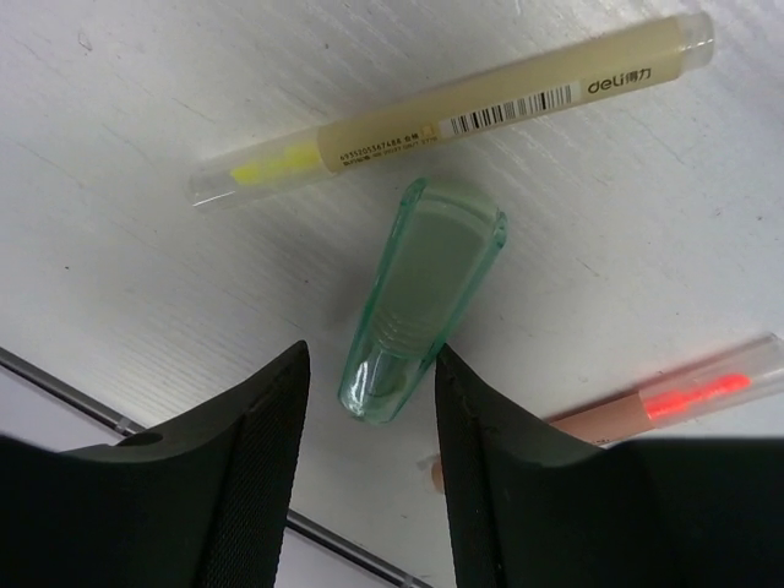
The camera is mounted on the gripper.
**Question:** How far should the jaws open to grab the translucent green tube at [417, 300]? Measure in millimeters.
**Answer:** 25 millimeters

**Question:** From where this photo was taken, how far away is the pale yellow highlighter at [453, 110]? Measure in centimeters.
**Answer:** 10.3 centimeters

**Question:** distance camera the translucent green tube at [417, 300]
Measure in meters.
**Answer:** 0.127 meters

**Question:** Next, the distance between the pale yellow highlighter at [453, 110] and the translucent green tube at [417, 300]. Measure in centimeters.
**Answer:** 4.8 centimeters

